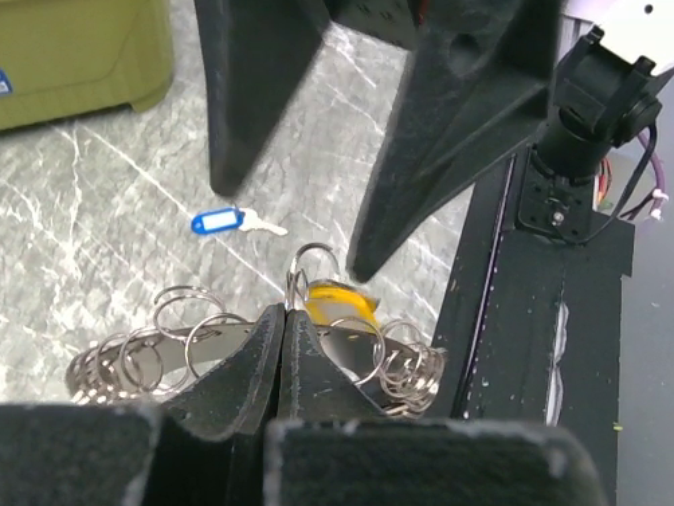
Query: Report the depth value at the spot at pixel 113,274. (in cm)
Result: Maybe 44.7 centimetres.
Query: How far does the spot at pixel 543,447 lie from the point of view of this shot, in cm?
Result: It's roughly 3.3 centimetres from the lens.
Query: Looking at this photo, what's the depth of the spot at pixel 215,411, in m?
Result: Around 0.078 metres.
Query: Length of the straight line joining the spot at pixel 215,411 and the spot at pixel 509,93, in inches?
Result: 4.7 inches or so.
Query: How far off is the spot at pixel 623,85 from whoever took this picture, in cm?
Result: Its depth is about 43.6 centimetres.
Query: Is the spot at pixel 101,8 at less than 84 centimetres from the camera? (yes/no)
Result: yes
